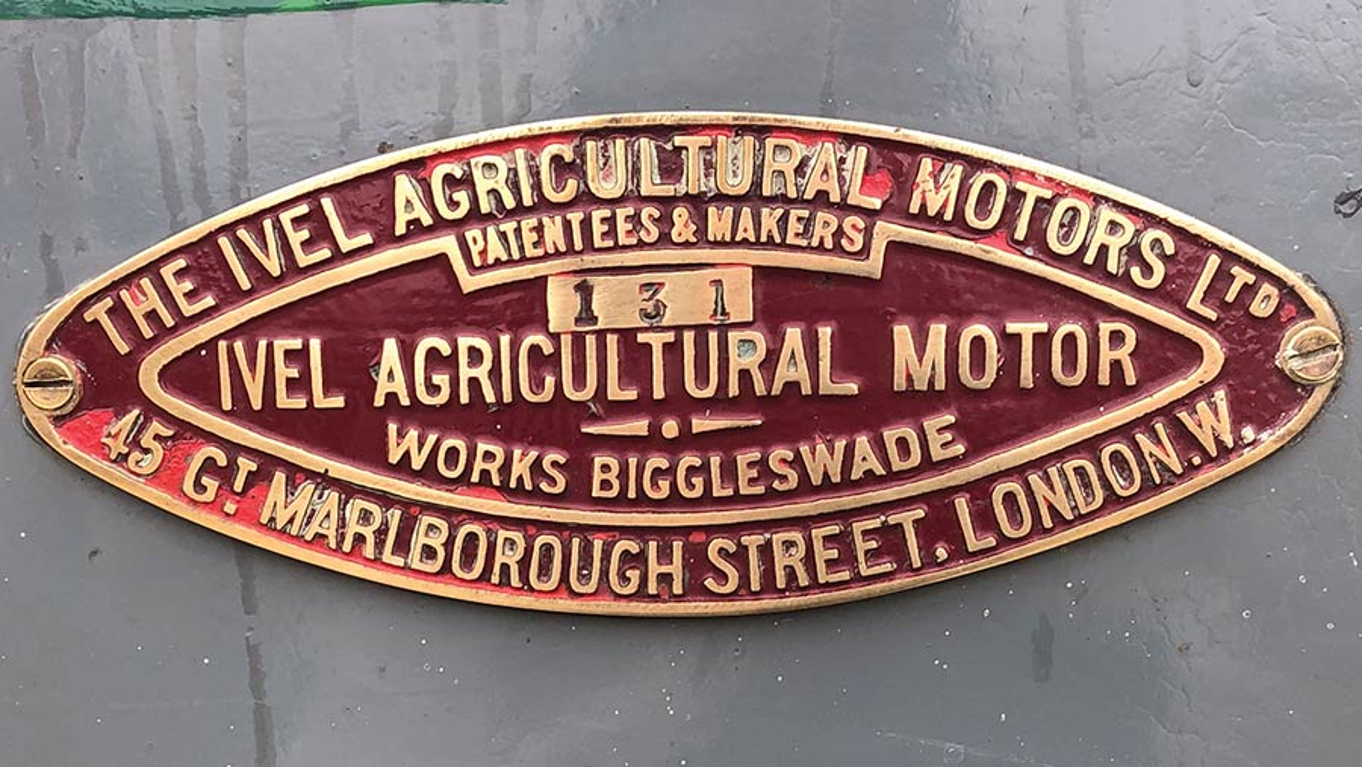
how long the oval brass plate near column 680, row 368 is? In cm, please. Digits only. 30.0
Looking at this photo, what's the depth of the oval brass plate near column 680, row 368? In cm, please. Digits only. 30.1
